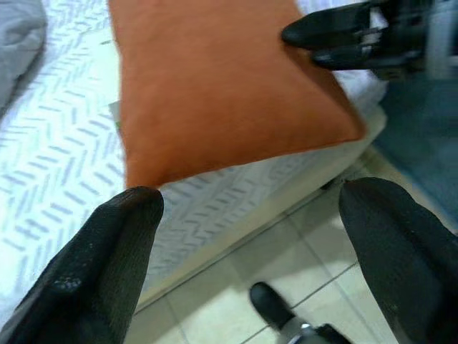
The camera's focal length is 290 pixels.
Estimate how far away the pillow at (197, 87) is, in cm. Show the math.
Physical size ≈ 20.0 cm
Endpoints: (121, 94), (332, 76)
Size in pixels = √((332 - 121)² + (94 - 76)²) = 212 px
Depth = focal length · physical size / size in pixels = 290 · 20.0 / 212 = 27.4 cm
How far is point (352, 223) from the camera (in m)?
0.093
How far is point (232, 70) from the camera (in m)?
0.259
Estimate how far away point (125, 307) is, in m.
0.072
